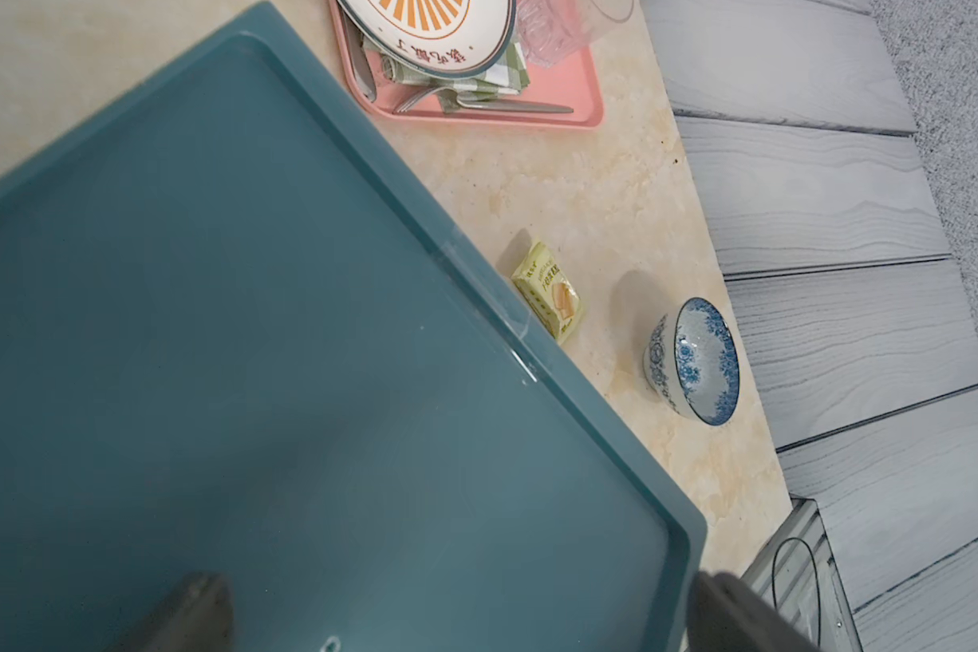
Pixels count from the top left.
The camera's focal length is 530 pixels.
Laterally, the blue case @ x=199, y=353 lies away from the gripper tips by 4.7 cm to the left.
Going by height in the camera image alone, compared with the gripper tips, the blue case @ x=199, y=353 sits higher.
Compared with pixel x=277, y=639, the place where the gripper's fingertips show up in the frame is higher.
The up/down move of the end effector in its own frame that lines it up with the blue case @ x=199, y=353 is 2.9 cm up.
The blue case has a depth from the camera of 10.4 cm.
